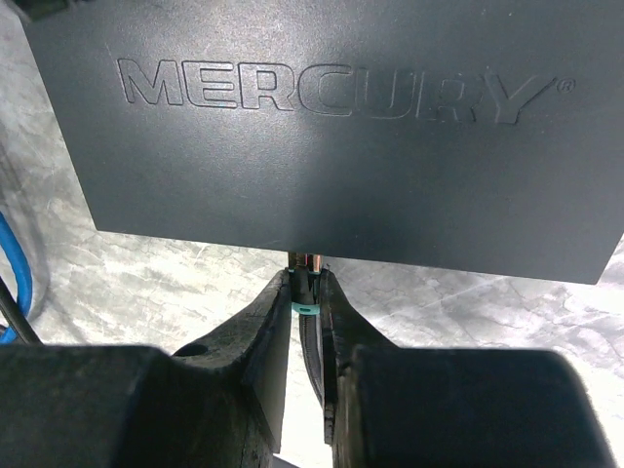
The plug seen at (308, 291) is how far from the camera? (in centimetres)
14.5 centimetres
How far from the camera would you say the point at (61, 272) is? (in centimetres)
18.5 centimetres
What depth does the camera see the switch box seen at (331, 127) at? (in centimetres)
10.0 centimetres
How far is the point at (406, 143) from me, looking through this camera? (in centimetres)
9.9 centimetres
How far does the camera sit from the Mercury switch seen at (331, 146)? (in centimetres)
10.3 centimetres
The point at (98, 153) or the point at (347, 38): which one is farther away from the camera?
the point at (98, 153)
